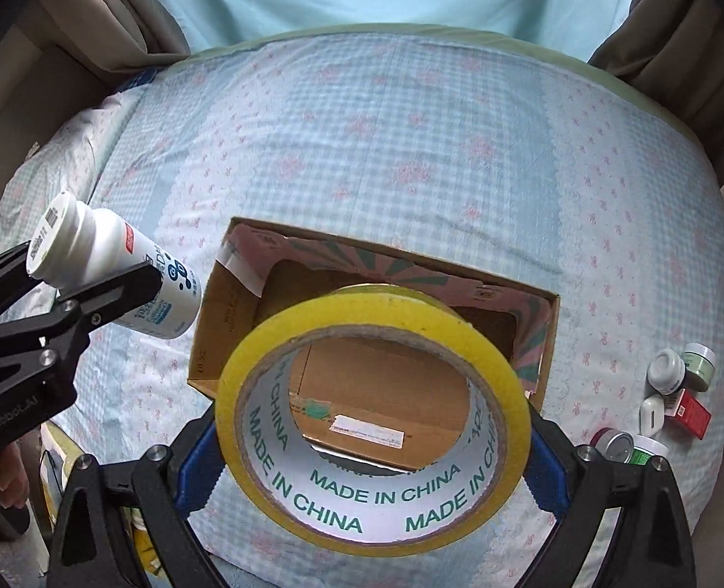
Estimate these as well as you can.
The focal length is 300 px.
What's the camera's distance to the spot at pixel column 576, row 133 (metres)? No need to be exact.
approximately 0.33 metres
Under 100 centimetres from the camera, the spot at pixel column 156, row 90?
yes
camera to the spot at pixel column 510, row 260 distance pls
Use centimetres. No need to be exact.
approximately 32 centimetres
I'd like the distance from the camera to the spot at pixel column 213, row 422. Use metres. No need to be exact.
approximately 0.09 metres
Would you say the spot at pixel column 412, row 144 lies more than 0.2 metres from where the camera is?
yes
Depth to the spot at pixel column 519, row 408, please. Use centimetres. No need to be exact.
approximately 7 centimetres
